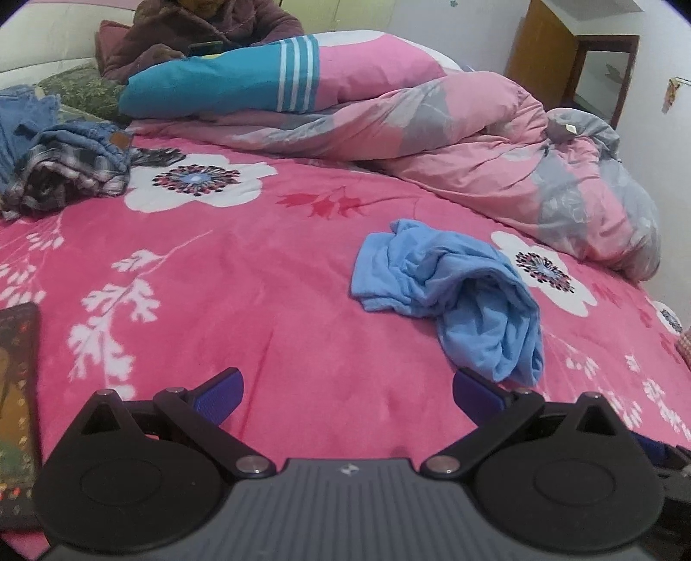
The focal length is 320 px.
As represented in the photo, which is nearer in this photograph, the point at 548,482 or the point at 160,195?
the point at 548,482

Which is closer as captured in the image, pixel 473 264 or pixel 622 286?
pixel 473 264

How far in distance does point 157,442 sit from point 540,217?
0.73 m

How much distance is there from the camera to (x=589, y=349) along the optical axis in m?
0.32

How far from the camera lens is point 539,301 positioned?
39.6cm

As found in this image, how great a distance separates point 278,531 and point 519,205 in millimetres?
709

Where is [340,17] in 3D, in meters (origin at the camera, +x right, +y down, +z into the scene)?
(-0.030, -1.740, 1.465)

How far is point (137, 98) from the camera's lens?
0.48 metres

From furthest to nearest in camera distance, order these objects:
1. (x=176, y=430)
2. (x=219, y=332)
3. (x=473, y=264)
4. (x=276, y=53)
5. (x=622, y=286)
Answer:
(x=622, y=286), (x=276, y=53), (x=473, y=264), (x=219, y=332), (x=176, y=430)

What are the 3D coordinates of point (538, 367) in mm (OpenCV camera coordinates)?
(164, 60, 236)

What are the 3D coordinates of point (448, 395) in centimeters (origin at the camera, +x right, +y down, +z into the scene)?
(7.5, 7.2, 22.1)

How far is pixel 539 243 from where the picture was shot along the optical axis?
60.9cm

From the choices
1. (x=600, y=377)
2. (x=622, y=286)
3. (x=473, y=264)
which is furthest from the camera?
(x=622, y=286)

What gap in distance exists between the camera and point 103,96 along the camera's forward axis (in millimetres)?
484

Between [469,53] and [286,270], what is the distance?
8.549 feet

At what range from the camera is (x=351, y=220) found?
0.43m

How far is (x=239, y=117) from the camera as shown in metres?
0.55

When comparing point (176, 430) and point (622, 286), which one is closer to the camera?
point (176, 430)

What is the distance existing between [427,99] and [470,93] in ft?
0.47

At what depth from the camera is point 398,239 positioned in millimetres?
343

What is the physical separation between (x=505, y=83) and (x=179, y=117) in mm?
830

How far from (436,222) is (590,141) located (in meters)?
0.69

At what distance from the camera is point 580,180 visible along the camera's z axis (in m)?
0.60
